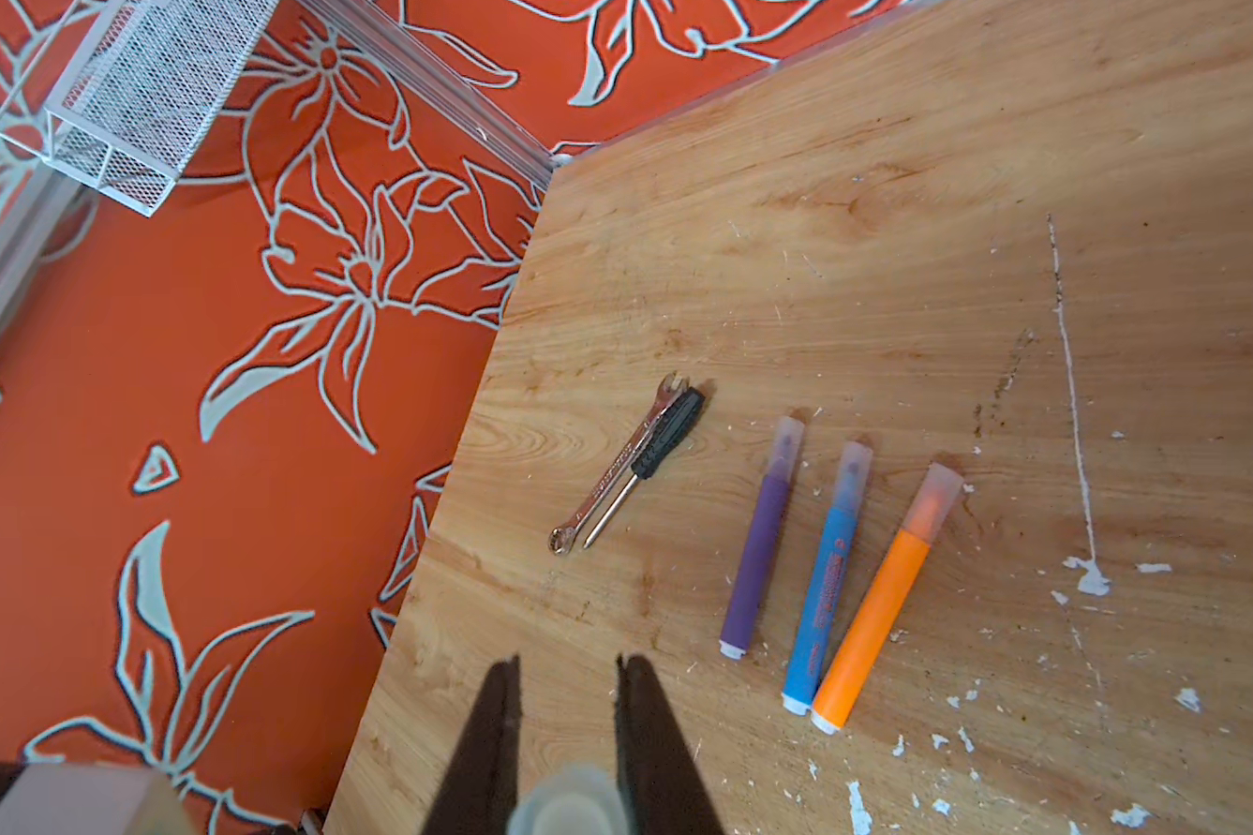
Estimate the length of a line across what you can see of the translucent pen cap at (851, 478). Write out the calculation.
True size ~ 3.6 cm
Edges: (843, 511), (860, 444)
Apparent size = sqrt((860 - 843)**2 + (511 - 444)**2) = 69 px
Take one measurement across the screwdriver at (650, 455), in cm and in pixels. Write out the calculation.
True size ~ 14.6 cm
Edges: (582, 544), (700, 392)
Apparent size = sqrt((700 - 582)**2 + (544 - 392)**2) = 192 px
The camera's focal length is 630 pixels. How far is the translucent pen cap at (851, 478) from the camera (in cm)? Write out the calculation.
Distance = focal length * true size / apparent size = 630 * 3.6 / 69 = 32.9 cm
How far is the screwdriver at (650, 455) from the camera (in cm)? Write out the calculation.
Distance = focal length * true size / apparent size = 630 * 14.6 / 192 = 47.9 cm
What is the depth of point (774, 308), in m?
0.448
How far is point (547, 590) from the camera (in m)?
0.502
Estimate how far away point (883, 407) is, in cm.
36.0
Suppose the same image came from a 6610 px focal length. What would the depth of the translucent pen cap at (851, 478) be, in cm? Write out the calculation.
Distance = focal length * true size / apparent size = 6610 * 3.6 / 69 = 344.9 cm
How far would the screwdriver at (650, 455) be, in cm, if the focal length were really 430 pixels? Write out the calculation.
Distance = focal length * true size / apparent size = 430 * 14.6 / 192 = 32.7 cm
